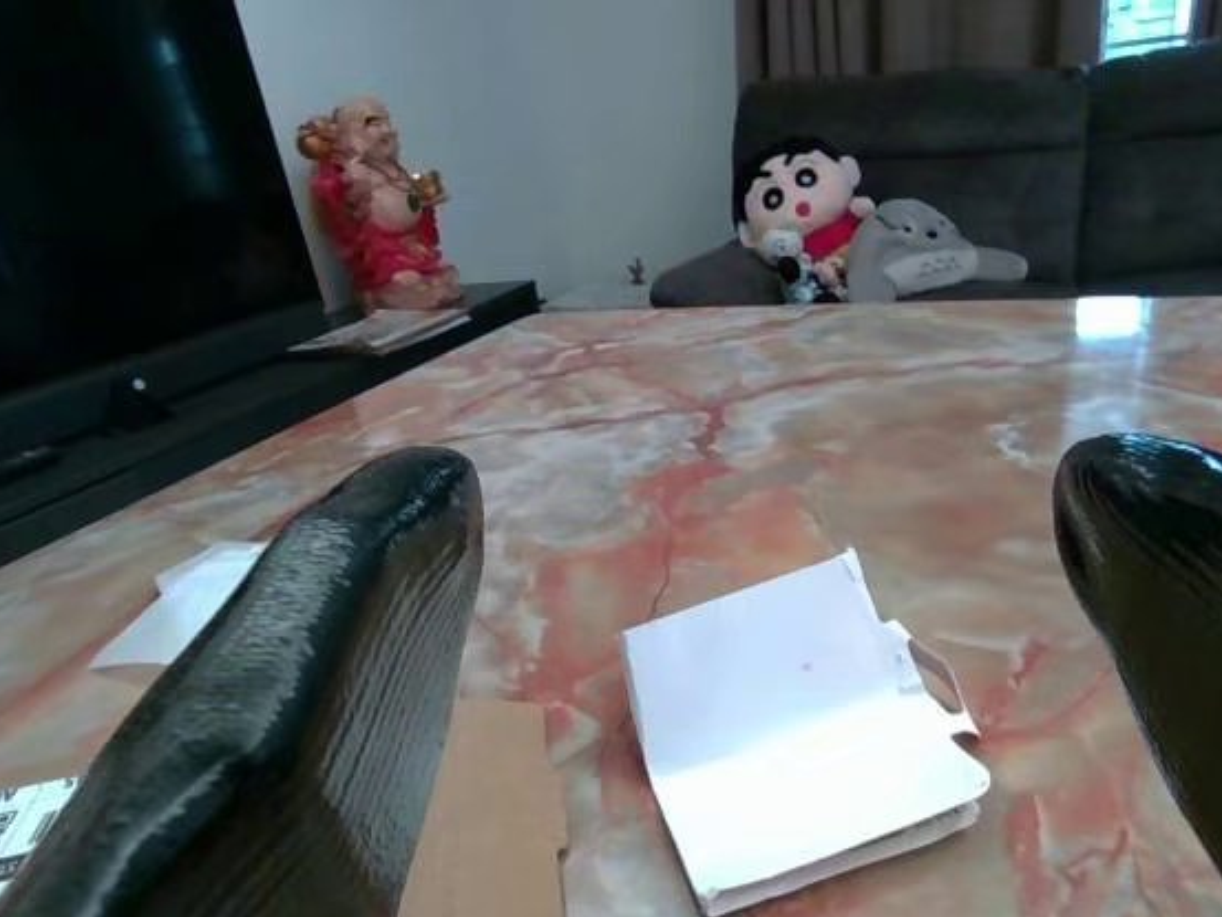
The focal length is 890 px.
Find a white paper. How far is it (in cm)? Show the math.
Location: (794, 732)
Edge pixels: (651, 782), (950, 675)
Span in pixels = sqrt((950 - 651)**2 + (782 - 675)**2) = 318 px
Physical span ~ 10.6 cm
Distance = focal length * physical span / span in pixels = 890 * 10.6 / 318 = 29.7 cm
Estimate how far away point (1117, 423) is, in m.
0.49
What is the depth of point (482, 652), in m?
0.36
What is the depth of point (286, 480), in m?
0.58
